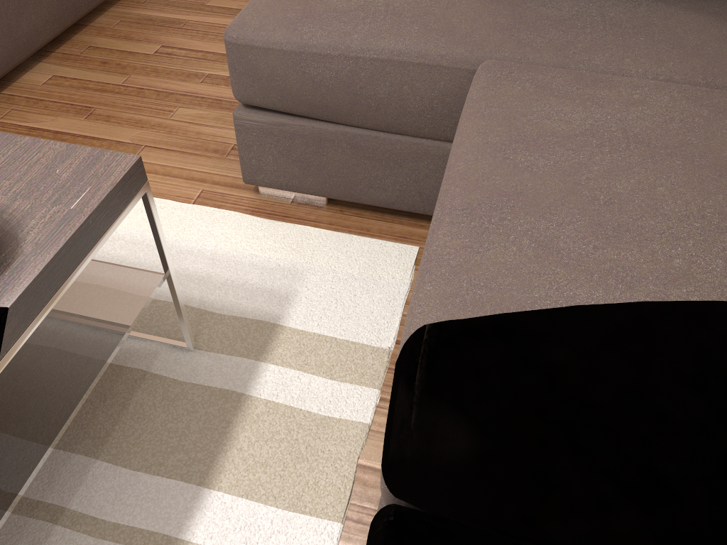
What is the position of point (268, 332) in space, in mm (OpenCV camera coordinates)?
(-233, 148, 1549)

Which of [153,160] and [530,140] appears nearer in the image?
[530,140]

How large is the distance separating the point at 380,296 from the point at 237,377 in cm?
43

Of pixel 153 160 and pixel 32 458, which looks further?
pixel 153 160

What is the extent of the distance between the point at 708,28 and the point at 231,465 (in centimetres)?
147

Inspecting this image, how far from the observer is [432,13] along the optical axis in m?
1.54

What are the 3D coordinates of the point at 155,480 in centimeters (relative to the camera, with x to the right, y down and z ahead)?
(-42, 42, 128)

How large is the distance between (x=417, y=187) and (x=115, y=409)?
946 mm

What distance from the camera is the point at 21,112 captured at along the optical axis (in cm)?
226

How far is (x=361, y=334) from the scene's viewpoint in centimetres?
155

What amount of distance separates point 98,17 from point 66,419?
234 cm

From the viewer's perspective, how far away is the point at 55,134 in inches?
85.1

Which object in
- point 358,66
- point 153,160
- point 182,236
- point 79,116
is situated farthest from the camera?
point 79,116

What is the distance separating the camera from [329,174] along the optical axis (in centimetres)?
178

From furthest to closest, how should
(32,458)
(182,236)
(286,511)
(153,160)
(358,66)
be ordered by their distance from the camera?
(153,160) > (182,236) > (358,66) > (286,511) > (32,458)

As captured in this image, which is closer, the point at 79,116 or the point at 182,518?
the point at 182,518

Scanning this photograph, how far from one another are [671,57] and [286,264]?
3.47 ft

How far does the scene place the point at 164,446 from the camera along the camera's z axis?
133 centimetres

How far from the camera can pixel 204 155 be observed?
6.84 feet

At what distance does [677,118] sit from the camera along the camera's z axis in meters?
1.21

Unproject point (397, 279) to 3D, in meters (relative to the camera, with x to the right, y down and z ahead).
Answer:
(0.09, 0.02, 1.69)

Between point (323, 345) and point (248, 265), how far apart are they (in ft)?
1.14

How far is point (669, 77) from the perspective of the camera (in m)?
1.38
